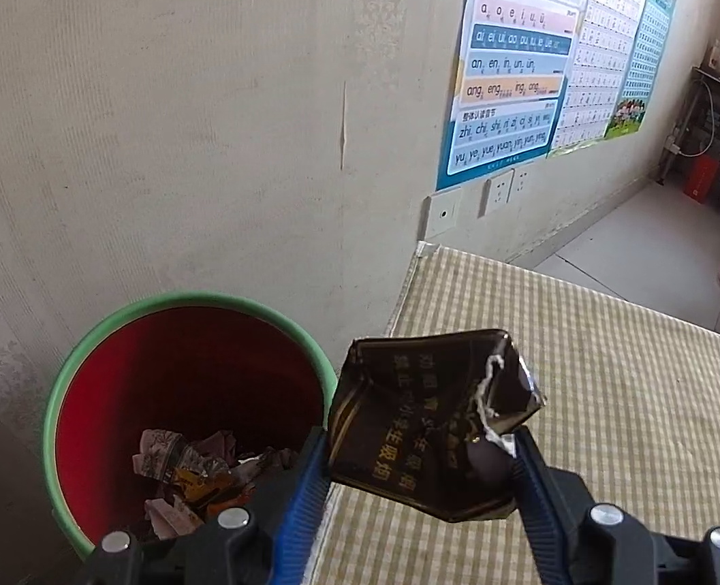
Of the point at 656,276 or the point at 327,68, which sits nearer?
the point at 327,68

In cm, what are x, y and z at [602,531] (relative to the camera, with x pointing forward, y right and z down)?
(6.0, 4.5, 4.5)

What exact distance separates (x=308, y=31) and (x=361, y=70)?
0.302 feet

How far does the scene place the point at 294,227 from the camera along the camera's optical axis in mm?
524

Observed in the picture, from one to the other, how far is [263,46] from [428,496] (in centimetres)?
41.1

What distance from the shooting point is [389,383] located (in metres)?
0.115

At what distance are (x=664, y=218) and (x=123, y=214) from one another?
1.996 meters

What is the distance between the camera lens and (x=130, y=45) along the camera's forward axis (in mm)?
272

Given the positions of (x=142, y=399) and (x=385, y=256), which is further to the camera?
(x=385, y=256)

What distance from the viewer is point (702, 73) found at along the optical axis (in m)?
1.396

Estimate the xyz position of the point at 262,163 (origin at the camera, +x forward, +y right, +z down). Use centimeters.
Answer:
(44.0, -10.9, -14.2)

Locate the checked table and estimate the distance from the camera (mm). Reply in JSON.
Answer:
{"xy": [629, 449], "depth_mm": 269}

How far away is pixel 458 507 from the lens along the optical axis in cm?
9.4

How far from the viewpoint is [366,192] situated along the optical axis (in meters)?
0.576

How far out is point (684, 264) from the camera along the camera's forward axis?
127.6 centimetres

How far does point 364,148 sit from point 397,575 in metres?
0.476

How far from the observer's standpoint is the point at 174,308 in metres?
0.347

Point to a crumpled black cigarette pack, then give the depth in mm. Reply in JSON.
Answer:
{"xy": [425, 425], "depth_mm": 102}

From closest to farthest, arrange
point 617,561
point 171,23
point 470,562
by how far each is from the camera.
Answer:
point 617,561, point 470,562, point 171,23
